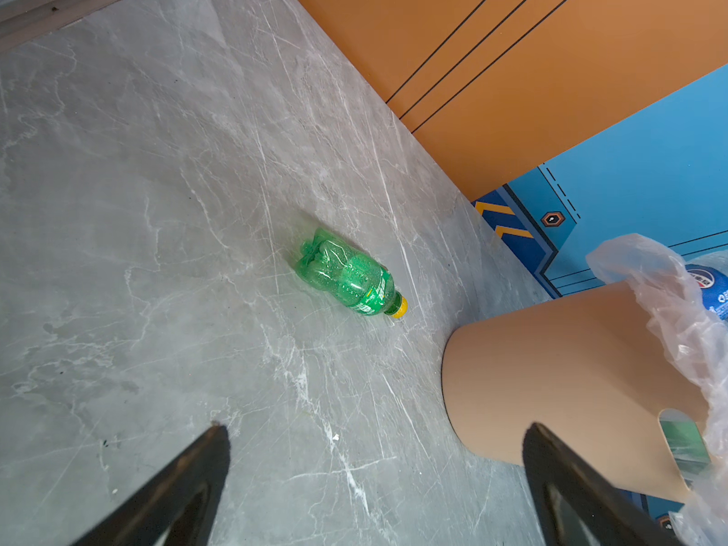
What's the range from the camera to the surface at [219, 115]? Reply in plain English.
Somewhere near 34.8 cm.
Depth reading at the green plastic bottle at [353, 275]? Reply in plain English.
33.3 cm, roughly.
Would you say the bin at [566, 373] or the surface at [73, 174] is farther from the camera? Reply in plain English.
That's the bin at [566, 373].
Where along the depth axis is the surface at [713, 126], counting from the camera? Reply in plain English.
44.2 cm or so.
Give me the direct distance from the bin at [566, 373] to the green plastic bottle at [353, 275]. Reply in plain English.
It comes to 23.5 cm.
